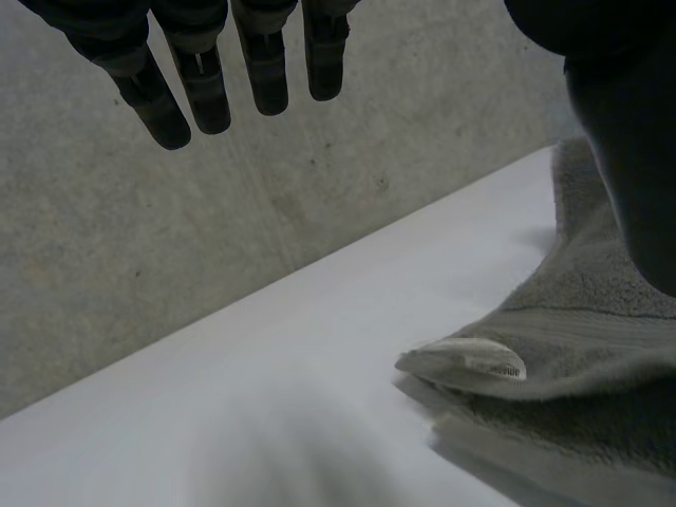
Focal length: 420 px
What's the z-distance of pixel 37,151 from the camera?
0.509 meters
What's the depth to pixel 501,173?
0.822 meters
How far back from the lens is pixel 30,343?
0.529 meters
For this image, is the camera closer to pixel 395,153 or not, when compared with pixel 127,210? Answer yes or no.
no
